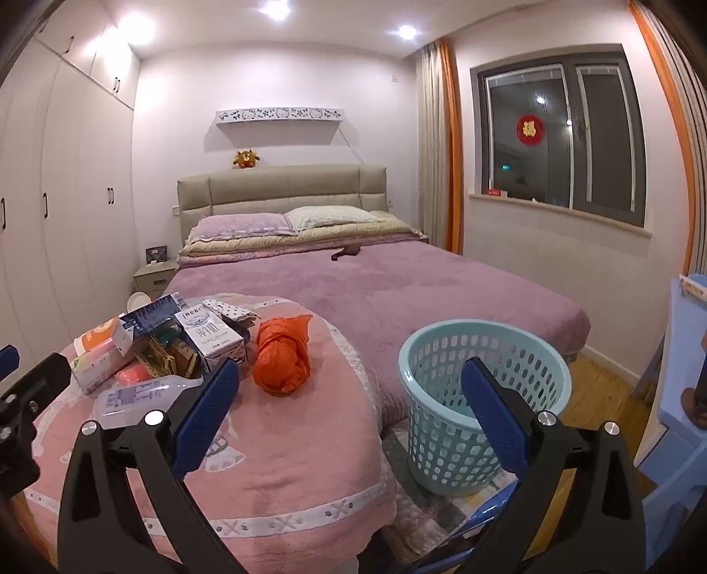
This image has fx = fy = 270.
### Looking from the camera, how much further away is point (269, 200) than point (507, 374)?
around 1.67 meters

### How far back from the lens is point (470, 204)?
around 2.23 meters

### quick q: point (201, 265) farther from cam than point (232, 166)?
no

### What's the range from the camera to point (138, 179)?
around 1.73 meters

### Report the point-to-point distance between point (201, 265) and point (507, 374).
around 1.62 meters

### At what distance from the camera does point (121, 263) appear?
around 1.55 meters

